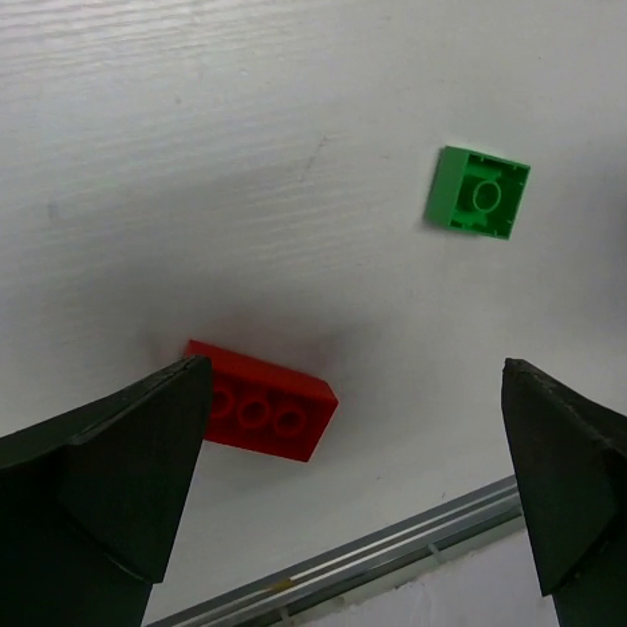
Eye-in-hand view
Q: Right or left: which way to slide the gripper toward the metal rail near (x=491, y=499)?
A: right
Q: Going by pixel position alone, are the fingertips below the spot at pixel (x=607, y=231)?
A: yes
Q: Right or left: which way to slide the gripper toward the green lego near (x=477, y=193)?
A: right
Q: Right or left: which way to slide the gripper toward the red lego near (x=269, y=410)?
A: left
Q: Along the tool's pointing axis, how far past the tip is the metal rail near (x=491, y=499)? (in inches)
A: roughly 1.2 in
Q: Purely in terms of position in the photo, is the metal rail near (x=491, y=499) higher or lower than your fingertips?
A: lower
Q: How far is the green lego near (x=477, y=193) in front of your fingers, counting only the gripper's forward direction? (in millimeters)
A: roughly 95 mm
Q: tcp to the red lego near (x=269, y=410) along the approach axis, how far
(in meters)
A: roughly 0.022 m
